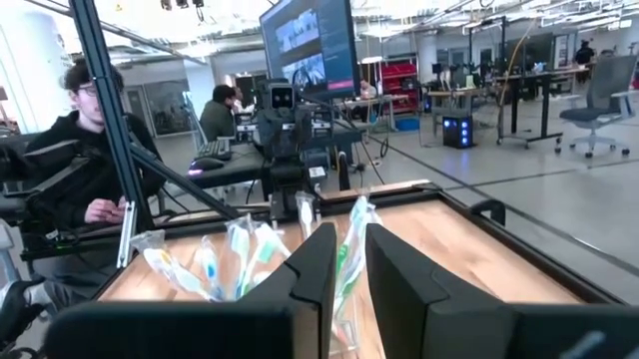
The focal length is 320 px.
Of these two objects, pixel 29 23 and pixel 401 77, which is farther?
pixel 401 77

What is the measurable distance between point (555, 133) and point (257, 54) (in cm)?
442.8

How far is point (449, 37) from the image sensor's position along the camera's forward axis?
5.242 meters

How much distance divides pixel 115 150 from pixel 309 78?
30.51 inches

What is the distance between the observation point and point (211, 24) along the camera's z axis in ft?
14.702

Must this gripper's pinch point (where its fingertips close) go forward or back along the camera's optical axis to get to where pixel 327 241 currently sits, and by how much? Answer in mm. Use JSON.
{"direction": "back", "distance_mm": 21}

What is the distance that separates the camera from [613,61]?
357.2 centimetres

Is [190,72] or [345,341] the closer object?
[345,341]

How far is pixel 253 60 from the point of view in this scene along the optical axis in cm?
471.3

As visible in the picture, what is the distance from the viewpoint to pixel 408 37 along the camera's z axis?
5288mm

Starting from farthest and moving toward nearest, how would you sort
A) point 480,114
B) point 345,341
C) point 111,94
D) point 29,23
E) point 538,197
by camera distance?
1. point 480,114
2. point 29,23
3. point 538,197
4. point 111,94
5. point 345,341

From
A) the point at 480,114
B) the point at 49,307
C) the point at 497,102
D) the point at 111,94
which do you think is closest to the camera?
the point at 111,94

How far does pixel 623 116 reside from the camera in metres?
3.600

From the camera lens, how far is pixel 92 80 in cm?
65.8

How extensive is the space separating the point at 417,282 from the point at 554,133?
225.63 inches

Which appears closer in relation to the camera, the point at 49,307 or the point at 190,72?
the point at 49,307

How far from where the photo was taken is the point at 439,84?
5444mm

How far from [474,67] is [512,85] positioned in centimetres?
69.7

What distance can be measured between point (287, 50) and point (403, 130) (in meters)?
5.052

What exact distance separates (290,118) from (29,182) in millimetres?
637

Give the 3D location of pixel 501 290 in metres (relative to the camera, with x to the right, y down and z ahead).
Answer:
(0.259, 0.157, 0.458)

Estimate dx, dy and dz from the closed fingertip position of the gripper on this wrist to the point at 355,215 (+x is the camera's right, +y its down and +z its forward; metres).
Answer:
(0.027, 0.018, 0.229)

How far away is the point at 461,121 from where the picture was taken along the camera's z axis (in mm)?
4825

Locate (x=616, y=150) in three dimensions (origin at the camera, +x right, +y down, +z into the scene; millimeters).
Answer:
(3616, -372, 3920)

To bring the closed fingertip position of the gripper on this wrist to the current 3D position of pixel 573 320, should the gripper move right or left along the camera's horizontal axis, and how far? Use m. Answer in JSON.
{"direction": "right", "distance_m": 0.017}

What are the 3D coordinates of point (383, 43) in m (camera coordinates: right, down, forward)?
(1.039, -2.230, 5.249)

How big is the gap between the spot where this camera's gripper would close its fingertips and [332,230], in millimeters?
13
